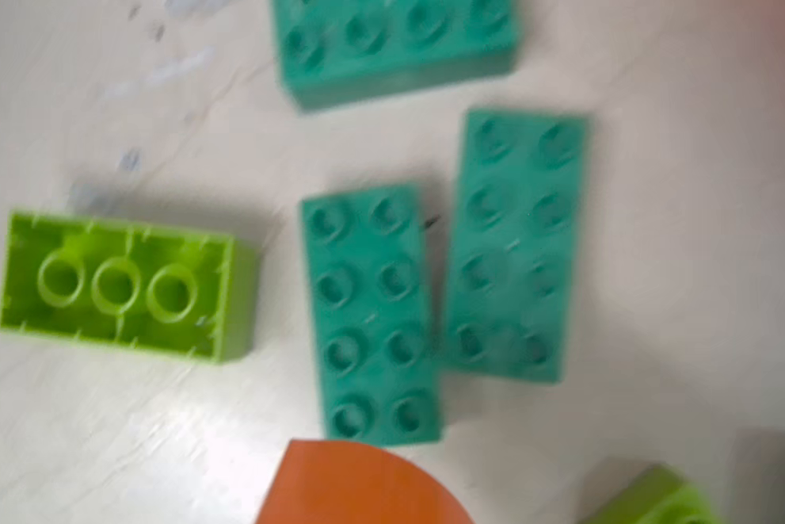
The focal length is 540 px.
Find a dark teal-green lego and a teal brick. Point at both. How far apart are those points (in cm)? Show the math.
Dark teal-green lego: at (361, 228), depth ≈ 14.0 cm
Teal brick: at (398, 10), depth ≈ 13.9 cm
Offset across the image ≈ 5.4 cm
Depth offset = 14.0 - 13.9 = 0.1 cm
Distance = √(offset across the image² + depth offset²) = √(5.4² + 0.1²) = 5.4 cm
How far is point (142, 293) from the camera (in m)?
0.144
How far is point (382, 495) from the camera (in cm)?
7.7
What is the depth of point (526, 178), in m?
0.135
